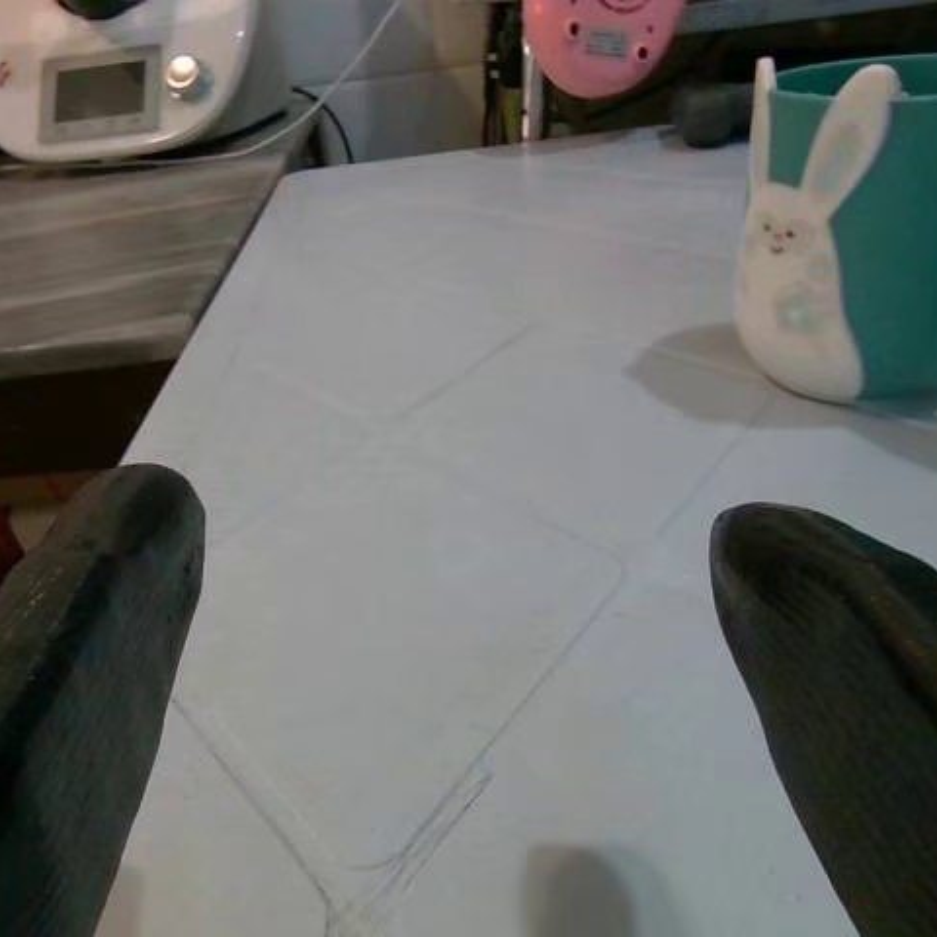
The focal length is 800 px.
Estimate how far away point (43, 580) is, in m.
0.070
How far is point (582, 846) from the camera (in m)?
0.146
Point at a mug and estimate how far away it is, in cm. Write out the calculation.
Pixel: (881, 258)
Edges: (881, 59), (881, 395)
Span in the image = 395 - 59 = 336 px
Real span ≈ 9.7 cm
Depth = focal length * real span / span in the image = 800 * 9.7 / 336 = 23.1 cm
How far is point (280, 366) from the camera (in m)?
0.343
